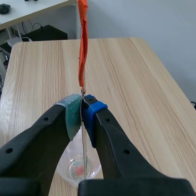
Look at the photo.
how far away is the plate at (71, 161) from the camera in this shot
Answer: 386 millimetres
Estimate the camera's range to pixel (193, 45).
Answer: 828 millimetres
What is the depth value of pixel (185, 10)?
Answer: 766 millimetres
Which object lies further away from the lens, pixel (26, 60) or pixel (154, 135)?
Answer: Pixel (26, 60)
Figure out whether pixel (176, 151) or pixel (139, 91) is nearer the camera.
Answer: Pixel (176, 151)
